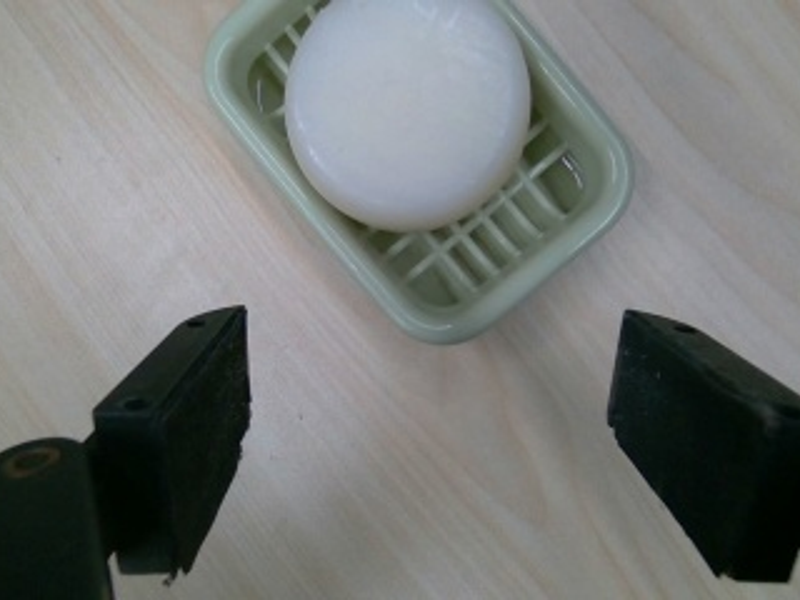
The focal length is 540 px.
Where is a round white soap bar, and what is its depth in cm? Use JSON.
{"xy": [408, 98], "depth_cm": 13.6}
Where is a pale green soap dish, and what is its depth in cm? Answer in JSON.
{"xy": [448, 276], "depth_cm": 17.4}
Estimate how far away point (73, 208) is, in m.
0.201
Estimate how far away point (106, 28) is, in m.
0.196
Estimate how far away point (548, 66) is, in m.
0.151
